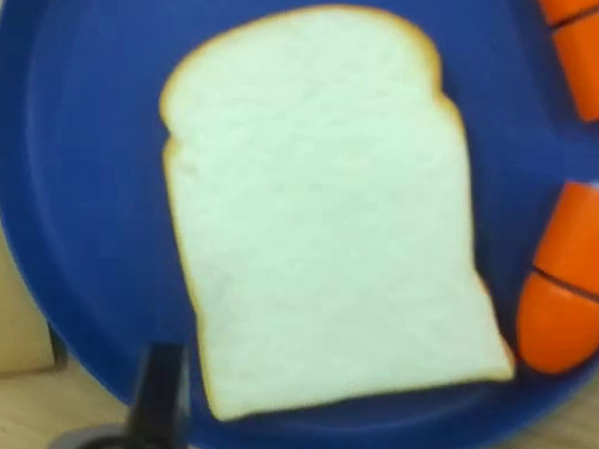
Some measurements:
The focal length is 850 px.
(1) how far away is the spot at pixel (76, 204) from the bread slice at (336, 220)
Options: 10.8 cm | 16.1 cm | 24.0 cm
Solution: 10.8 cm
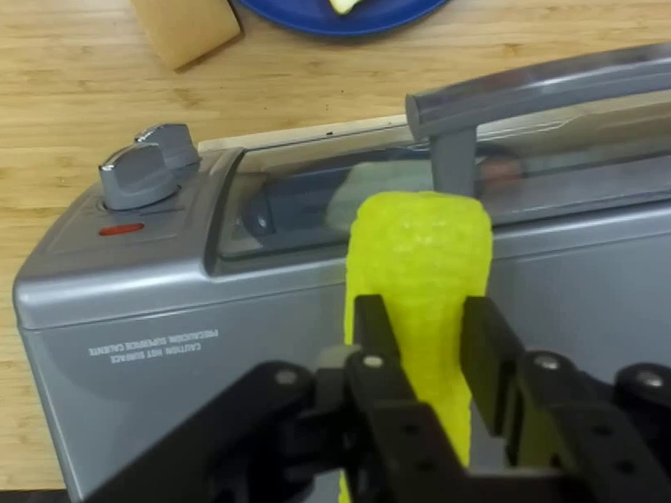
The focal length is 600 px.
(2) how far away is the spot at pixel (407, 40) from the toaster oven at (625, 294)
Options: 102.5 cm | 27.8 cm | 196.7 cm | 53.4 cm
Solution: 27.8 cm
